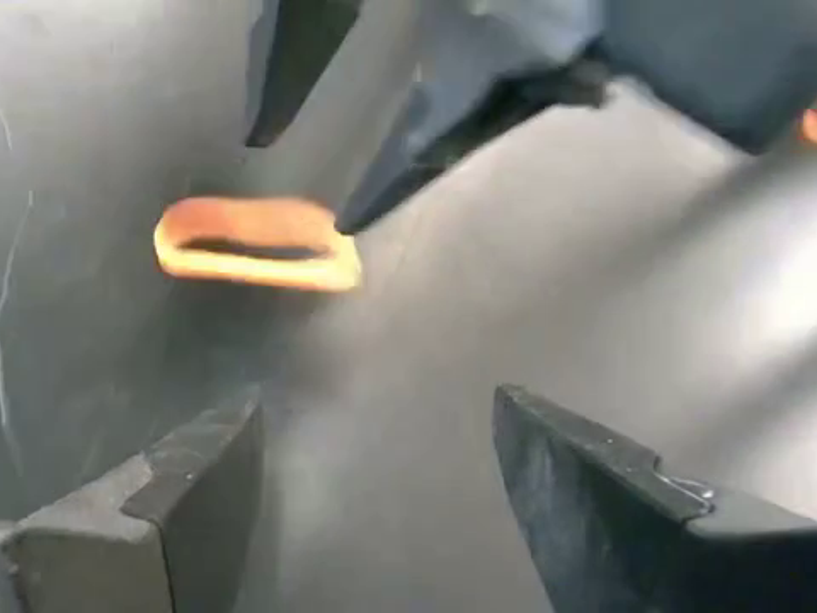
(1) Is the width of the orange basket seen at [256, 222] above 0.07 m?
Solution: No.
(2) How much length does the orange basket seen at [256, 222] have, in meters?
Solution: 0.073
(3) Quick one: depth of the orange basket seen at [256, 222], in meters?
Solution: 0.204
